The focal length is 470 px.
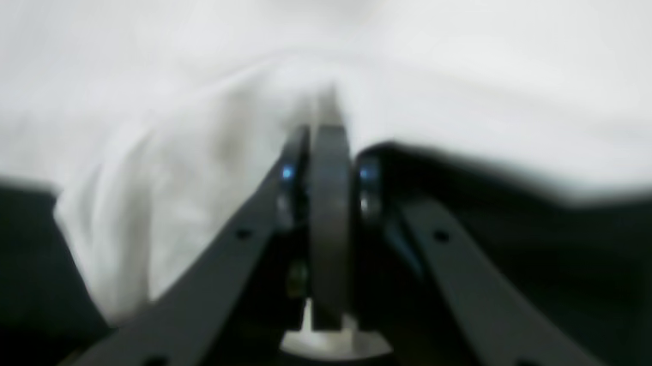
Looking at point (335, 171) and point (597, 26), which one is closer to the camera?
point (335, 171)

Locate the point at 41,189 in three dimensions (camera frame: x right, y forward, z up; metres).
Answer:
(-0.140, 0.236, -0.003)

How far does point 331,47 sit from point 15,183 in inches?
7.28

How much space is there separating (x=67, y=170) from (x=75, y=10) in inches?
2.82

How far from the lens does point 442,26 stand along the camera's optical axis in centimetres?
15.1

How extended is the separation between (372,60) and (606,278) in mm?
101

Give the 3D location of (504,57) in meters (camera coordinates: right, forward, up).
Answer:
(0.053, 0.140, 0.038)

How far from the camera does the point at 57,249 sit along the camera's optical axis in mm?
237

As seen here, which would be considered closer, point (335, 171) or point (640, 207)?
point (335, 171)

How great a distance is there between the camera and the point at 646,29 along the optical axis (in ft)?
0.434

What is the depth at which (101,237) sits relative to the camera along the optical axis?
180 millimetres

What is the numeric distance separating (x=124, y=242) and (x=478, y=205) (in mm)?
129

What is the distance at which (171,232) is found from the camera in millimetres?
177

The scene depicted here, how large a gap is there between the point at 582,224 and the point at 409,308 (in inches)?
3.51

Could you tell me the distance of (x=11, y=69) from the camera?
232mm

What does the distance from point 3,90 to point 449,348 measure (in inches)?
9.97

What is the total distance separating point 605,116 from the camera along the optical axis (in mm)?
137

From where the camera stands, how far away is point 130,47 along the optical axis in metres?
0.202

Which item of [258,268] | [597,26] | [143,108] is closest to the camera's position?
[258,268]

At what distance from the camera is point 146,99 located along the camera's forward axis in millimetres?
201

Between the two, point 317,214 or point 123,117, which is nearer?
point 317,214

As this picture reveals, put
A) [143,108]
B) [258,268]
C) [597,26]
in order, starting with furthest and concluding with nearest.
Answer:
1. [143,108]
2. [597,26]
3. [258,268]

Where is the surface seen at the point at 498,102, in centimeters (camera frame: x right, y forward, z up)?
(5.0, 13.6, 2.3)
